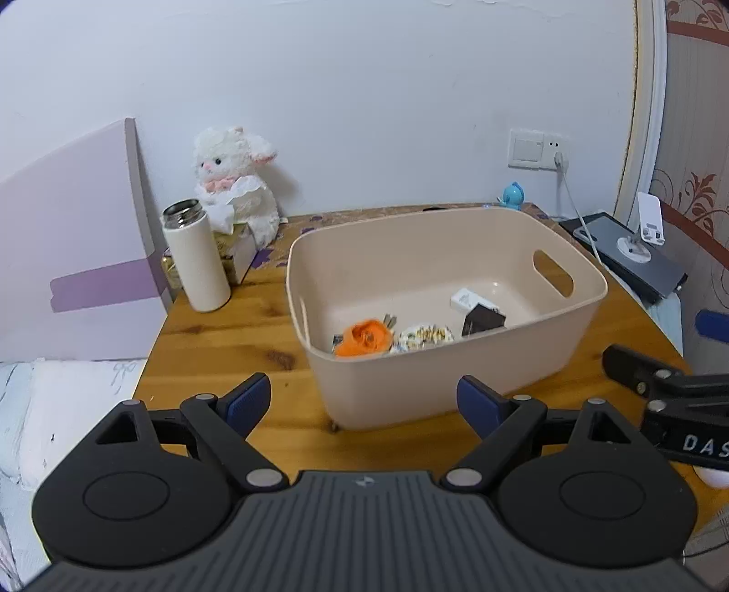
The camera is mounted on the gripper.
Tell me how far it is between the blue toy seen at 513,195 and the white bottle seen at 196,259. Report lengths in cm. about 59.8 centimetres
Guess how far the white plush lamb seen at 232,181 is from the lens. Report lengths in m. about 0.528 metres
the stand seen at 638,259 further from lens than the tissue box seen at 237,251 yep
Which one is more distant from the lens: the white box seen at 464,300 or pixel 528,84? pixel 528,84
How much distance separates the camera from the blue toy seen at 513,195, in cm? about 63.6 centimetres
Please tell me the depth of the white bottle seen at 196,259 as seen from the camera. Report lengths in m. about 0.408 metres
